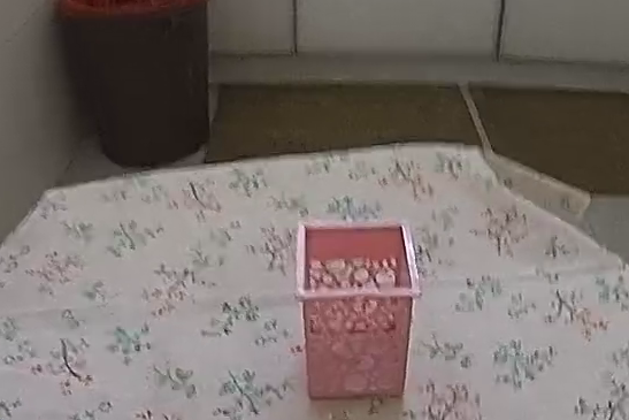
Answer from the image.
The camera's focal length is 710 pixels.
A gripper closing on the pink basket needs an opening of about 7 cm.
At full length, the pink basket measures close to 12 cm.
The depth of the pink basket is 45 cm.
